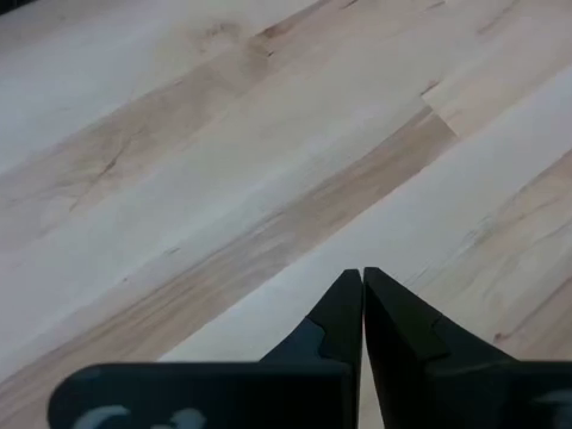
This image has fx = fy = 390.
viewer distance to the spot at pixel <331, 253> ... 8.1 in
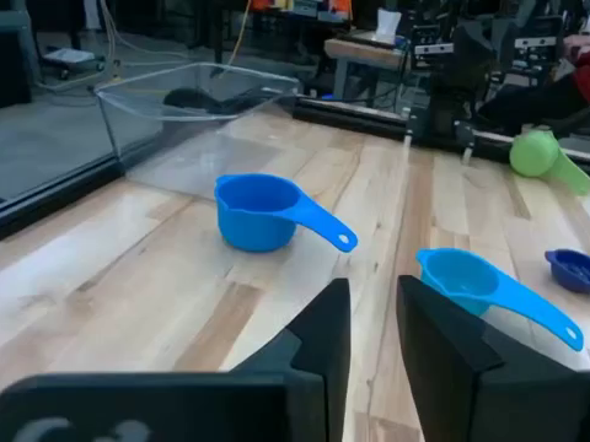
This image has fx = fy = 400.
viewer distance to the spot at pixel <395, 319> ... 12.2 in
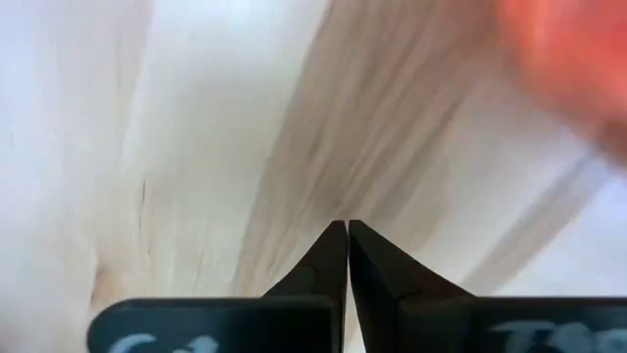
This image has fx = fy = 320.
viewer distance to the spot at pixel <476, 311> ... 1.4 in
